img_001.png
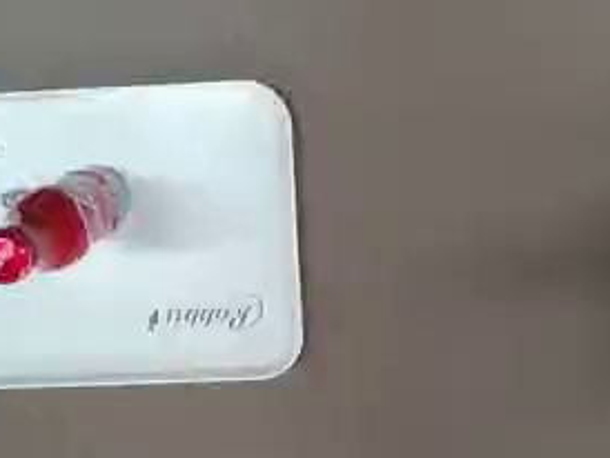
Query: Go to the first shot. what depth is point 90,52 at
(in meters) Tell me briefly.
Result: The range from the camera to point 90,52 is 0.618 meters.
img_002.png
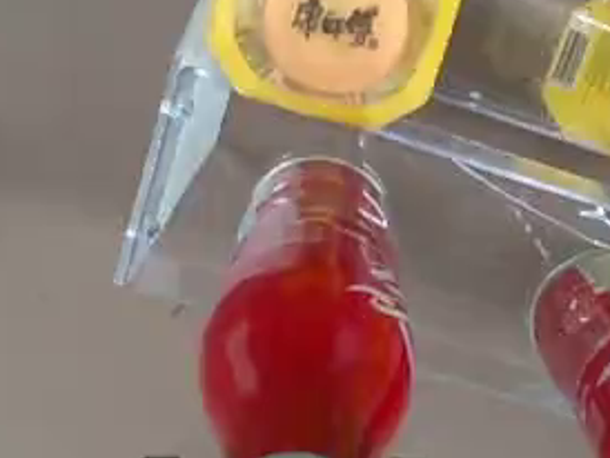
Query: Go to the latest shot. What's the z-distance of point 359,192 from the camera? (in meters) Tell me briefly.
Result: Relative to the camera, point 359,192 sits at a depth of 0.281 meters.
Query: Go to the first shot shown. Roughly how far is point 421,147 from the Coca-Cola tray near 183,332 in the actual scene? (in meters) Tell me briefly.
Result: The Euclidean distance from point 421,147 to the Coca-Cola tray near 183,332 measures 0.224 meters.
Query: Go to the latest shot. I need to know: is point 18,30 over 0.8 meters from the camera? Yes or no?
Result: no
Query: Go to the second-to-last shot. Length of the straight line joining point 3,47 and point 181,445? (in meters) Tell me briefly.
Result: The distance separating point 3,47 and point 181,445 is roughly 0.325 meters.
